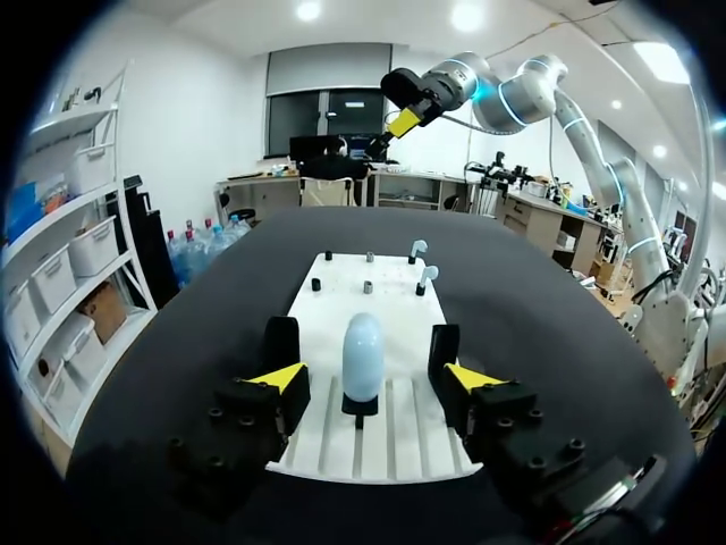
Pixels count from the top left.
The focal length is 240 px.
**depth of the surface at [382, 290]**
279 mm

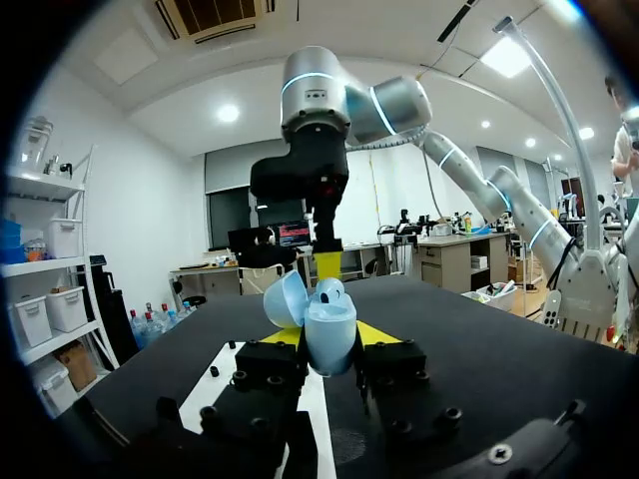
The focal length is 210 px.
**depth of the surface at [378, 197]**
2726 mm

